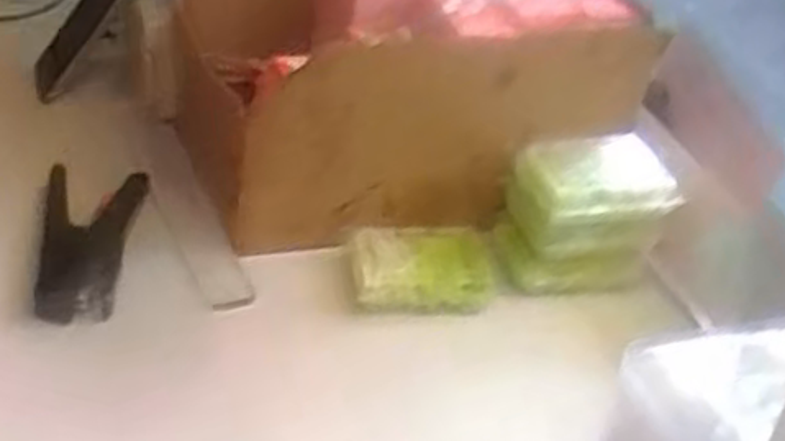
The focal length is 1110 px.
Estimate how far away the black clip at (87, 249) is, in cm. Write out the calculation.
Edge pixels: (64, 165), (46, 322)
Physical span ≈ 12.3 cm
Span in pixels = √((64 - 46)² + (322 - 165)²) = 158 px
Distance from the camera = focal length · physical span / span in pixels = 1110 · 12.3 / 158 = 86.4 cm
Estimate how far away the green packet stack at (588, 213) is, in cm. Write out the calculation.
Edge pixels: (504, 202), (684, 202)
Physical span ≈ 13.8 cm
Span in pixels = 684 - 504 = 180 px
Distance from the camera = focal length · physical span / span in pixels = 1110 · 13.8 / 180 = 85.1 cm
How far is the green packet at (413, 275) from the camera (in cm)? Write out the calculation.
Edge pixels: (350, 272), (495, 271)
Physical span ≈ 11.1 cm
Span in pixels = √((495 - 350)² + (272 - 271)²) = 145 px
Distance from the camera = focal length · physical span / span in pixels = 1110 · 11.1 / 145 = 85.0 cm
